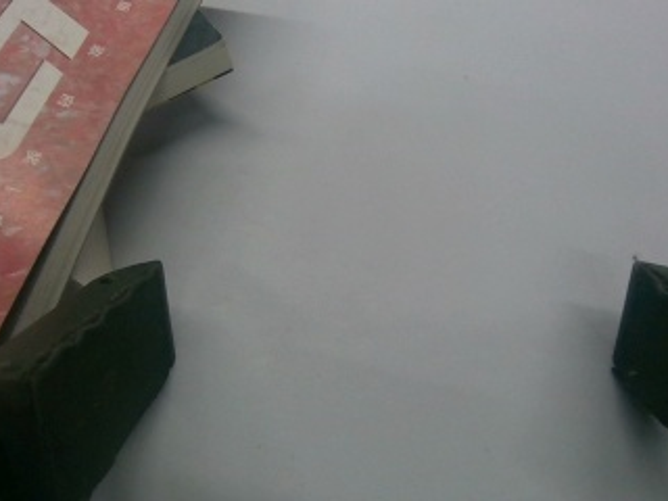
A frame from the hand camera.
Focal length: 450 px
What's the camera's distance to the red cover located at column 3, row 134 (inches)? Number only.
3.4
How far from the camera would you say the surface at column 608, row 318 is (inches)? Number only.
3.9
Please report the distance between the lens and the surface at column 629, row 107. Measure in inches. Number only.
5.0
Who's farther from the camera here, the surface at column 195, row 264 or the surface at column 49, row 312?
surface at column 195, row 264
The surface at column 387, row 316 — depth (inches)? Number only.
4.0
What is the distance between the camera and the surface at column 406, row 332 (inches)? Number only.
3.9
